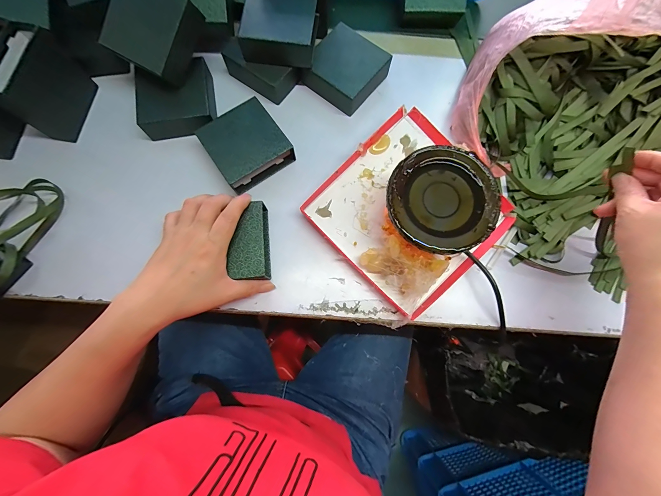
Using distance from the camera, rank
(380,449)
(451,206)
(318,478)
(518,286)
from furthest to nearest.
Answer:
1. (380,449)
2. (518,286)
3. (451,206)
4. (318,478)

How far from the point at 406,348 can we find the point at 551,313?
0.245 m

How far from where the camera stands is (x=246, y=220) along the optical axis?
329mm

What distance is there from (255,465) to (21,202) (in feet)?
1.351

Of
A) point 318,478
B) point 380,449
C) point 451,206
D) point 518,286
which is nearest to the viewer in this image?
point 318,478

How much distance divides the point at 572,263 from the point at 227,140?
0.469 metres

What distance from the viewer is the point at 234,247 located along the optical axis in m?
0.321

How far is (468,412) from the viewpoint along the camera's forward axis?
2.762ft

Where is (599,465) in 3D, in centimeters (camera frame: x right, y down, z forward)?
(22.9, 18.5, 24.0)

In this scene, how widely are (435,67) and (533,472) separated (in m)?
0.868

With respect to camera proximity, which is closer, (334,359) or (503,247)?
(503,247)

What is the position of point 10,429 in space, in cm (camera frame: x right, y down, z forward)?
(-28.9, 16.4, 25.6)

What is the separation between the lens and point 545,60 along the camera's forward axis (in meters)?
0.364

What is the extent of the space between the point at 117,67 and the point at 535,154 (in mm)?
592

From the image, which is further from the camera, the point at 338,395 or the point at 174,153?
the point at 338,395

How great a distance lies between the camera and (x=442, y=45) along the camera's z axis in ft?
1.428

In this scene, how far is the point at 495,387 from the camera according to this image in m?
0.884

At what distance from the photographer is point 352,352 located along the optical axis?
500 millimetres

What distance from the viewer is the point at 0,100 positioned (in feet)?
1.017

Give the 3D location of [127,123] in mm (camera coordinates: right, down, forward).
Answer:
(-272, -167, 378)

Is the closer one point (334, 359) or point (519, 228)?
point (519, 228)

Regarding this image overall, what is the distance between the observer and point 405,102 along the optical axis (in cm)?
43.3

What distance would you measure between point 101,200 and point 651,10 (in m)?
0.701
